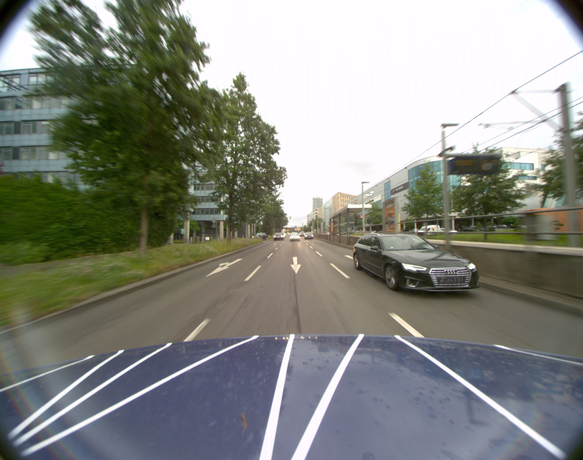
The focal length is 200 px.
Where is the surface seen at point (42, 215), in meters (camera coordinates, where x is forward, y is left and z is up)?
(10.90, 13.30, 0.90)

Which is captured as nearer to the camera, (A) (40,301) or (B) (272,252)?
(A) (40,301)

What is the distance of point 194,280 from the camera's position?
7.52 meters

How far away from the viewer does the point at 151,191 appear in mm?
8480

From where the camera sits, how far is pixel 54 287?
202 inches

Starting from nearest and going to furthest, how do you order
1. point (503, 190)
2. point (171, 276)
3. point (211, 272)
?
point (171, 276) → point (211, 272) → point (503, 190)

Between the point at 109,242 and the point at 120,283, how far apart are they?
10.5 metres

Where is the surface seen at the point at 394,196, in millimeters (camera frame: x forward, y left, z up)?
(71988, -35660, 12567)

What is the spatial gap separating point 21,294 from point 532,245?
453 inches

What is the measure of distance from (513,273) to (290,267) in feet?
23.3

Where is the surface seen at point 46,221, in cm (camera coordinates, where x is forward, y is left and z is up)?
(1102, 1326, 58)

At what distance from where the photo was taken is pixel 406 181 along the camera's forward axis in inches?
2536

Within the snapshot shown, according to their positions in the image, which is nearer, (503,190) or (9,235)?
(9,235)

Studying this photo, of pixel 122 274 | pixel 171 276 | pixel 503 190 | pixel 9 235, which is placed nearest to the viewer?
pixel 122 274

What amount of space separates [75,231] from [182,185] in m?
8.46

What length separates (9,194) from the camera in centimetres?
1038

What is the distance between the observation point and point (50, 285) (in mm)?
5361

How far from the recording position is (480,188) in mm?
25597

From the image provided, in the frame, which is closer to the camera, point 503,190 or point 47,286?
point 47,286

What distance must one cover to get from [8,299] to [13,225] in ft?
32.2

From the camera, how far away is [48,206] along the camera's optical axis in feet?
36.9

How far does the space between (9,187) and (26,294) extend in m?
10.7

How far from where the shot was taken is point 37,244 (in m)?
10.6
